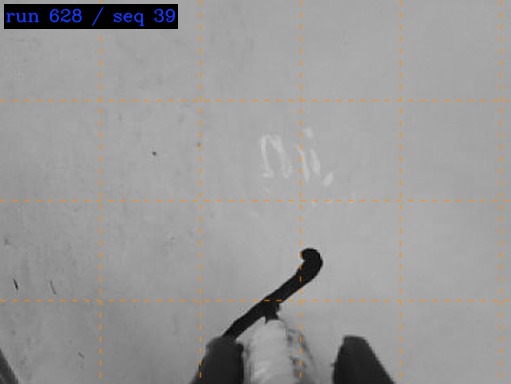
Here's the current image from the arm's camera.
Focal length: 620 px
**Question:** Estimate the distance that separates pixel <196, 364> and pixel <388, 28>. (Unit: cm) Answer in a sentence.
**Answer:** The actual distance between pixel <196, 364> and pixel <388, 28> is close to 11.4cm.

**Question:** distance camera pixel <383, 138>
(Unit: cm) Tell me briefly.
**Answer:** The camera is separated from pixel <383, 138> by 17.0cm.

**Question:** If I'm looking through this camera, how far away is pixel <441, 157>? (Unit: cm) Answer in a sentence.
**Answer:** As far as I can tell, pixel <441, 157> is 16.0cm from the camera.

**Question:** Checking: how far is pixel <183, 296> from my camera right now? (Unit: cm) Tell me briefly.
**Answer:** From the viewpoint of this photo, pixel <183, 296> is 19.8cm away.

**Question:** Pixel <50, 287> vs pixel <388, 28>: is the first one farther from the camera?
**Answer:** Yes

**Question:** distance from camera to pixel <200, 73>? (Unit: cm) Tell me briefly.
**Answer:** The range from the camera to pixel <200, 73> is 20.9cm.

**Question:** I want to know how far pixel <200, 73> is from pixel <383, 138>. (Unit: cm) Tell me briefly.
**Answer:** Pixel <200, 73> and pixel <383, 138> are 7.0cm apart.

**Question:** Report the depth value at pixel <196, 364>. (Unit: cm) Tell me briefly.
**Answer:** From the lens, pixel <196, 364> is about 19.2cm away.

